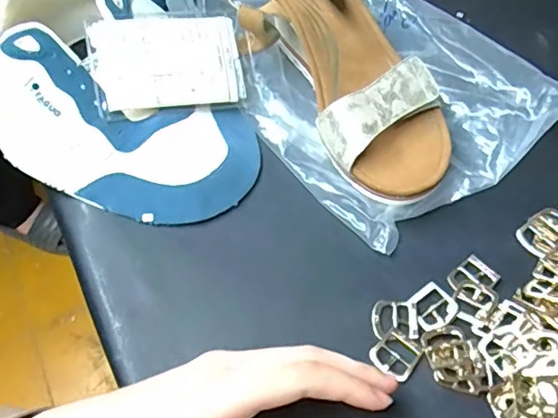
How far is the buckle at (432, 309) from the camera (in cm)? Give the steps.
Opposite edges: (417, 292), (448, 323)
True span ≈ 2.8 cm
Span in pixels = √((448 − 417)² + (323 − 292)²) = 44 px
Focal length ≈ 560 px
Depth = focal length × true span / span in pixels = 560 × 2.8 / 44 = 35.6 cm
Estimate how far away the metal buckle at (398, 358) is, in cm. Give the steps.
Opposite edges: (375, 343), (413, 371)
True span ≈ 2.8 cm
Span in pixels = √((413 − 375)² + (371 − 343)²) = 47 px
Depth = focal length × true span / span in pixels = 560 × 2.8 / 47 = 33.4 cm
